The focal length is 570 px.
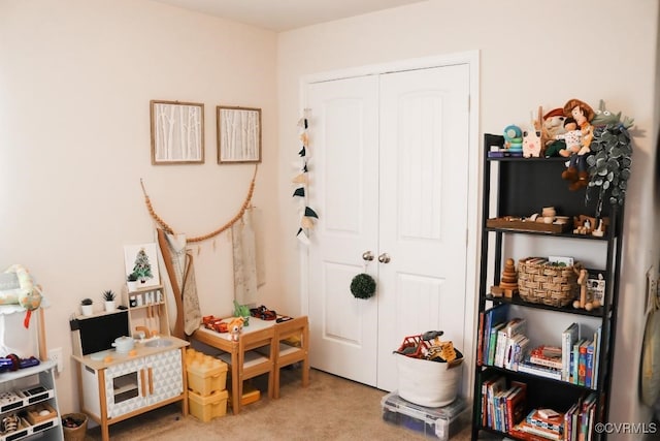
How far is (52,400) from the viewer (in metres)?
2.82

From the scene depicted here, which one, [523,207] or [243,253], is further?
[243,253]

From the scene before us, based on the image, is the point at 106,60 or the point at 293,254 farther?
the point at 293,254

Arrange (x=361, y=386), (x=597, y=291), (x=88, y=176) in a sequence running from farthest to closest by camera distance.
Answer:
(x=361, y=386)
(x=88, y=176)
(x=597, y=291)

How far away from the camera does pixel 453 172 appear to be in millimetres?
3270

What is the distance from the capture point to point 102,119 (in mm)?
3176

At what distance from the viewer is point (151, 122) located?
3.38 metres

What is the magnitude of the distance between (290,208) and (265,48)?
1142 mm

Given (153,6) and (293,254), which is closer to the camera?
(153,6)

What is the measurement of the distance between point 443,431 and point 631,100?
6.22ft

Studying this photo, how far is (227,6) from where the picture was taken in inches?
136

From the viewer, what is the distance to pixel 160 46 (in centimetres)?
340

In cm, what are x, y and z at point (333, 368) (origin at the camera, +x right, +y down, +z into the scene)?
(3, 103, 398)

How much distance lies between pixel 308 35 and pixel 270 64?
0.36 m

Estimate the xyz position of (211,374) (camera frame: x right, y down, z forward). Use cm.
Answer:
(-67, 87, 324)

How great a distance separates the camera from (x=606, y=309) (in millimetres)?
2520

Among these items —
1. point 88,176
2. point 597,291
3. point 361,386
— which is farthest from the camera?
point 361,386

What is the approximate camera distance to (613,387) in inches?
110

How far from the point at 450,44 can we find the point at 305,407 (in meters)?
2.29

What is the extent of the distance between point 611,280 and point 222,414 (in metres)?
2.22

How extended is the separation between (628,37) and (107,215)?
2819 mm

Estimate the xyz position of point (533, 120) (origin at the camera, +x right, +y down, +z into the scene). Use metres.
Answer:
(0.98, -0.48, 2.74)

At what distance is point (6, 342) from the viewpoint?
106 inches
